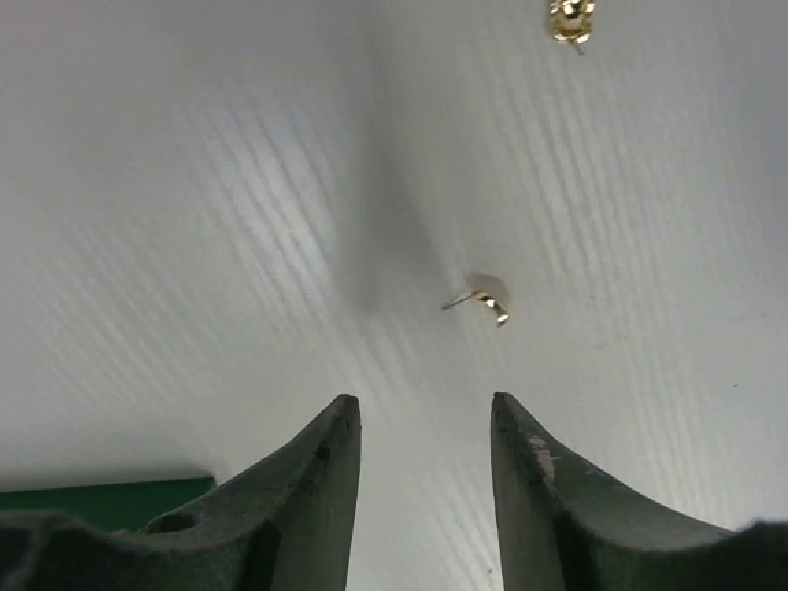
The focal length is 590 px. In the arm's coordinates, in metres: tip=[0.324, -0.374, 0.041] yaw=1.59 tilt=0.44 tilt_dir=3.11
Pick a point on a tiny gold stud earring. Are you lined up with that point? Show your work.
Tiny gold stud earring: at (488, 291)
Where the gripper would land: (422, 351)
Offset right in the image ~ 0.018 m
Offset up in the image ~ 0.019 m
Image right, in the arm's axes = (cos(yaw), sin(yaw)) = (cos(1.59), sin(1.59)) = (-0.019, 1.000)
Image up, in the arm's axes = (-sin(yaw), cos(yaw)) = (-1.000, -0.019)
Move = offset right * image right + offset up * image up = 0.018 * (-0.019, 1.000) + 0.019 * (-1.000, -0.019) = (-0.019, 0.018) m
Target = tip + move = (0.324, -0.374) + (-0.019, 0.018) = (0.305, -0.356) m
Length of the move = sqrt((-0.019)**2 + 0.018**2) = 0.026 m
Lined up (within 0.02 m)? 0.026 >= 0.02, so no
